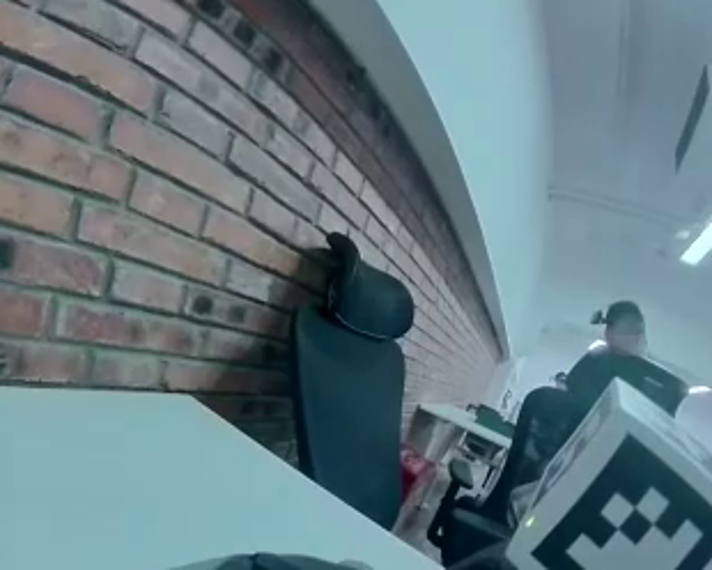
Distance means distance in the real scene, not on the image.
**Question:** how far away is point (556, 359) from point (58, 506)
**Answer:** 364.6 cm

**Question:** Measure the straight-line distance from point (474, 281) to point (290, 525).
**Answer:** 186.7 cm

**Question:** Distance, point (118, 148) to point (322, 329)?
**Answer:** 38.6 cm

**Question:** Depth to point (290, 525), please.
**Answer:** 25.2 cm

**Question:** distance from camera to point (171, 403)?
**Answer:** 41.8 cm

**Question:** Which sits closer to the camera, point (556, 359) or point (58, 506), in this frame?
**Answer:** point (58, 506)

